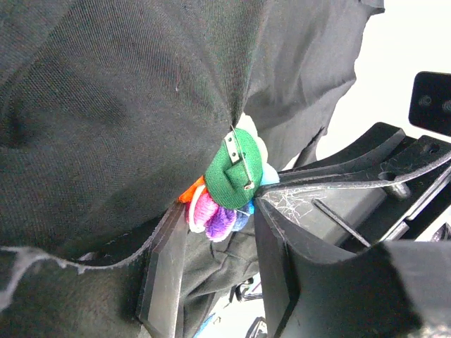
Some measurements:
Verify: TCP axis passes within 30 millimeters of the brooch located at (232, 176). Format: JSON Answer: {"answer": true}
